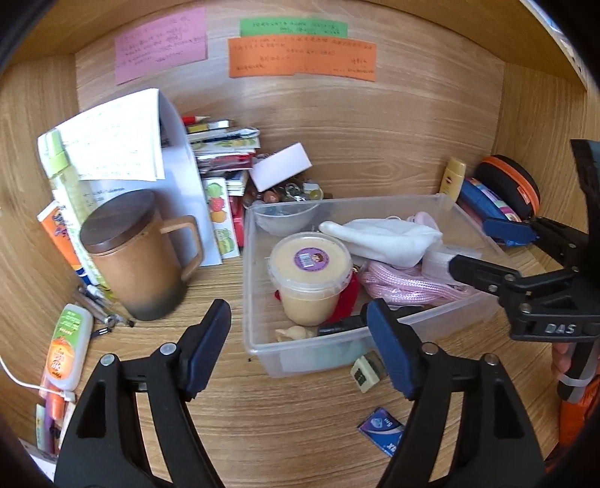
Q: Distance to pixel (x=395, y=204) exceeds distance to the tabletop located at (x=300, y=431) by how much (cm)? Round it. Number only.
A: 13
Q: how much further back is pixel (x=390, y=116) compared to the blue packet located at (x=381, y=431)
[cm] Round it. Number only.
A: 18
Q: From where the camera stands, is pixel (x=176, y=251) or the small mahjong-looking tile located at (x=365, y=373) closer?
A: small mahjong-looking tile located at (x=365, y=373)
Q: ok so pixel (x=213, y=329) and pixel (x=228, y=111), which one is further away from the camera in this shot
A: pixel (x=228, y=111)
Q: Work out how far pixel (x=123, y=203) is from the camera's viewpoint. [cm] Round it. Number only.
A: 17
